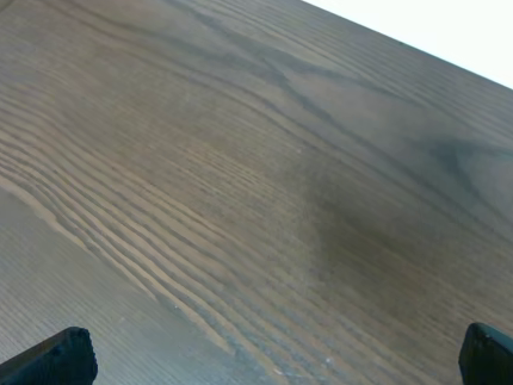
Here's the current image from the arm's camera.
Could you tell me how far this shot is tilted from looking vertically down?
Roughly 25°.
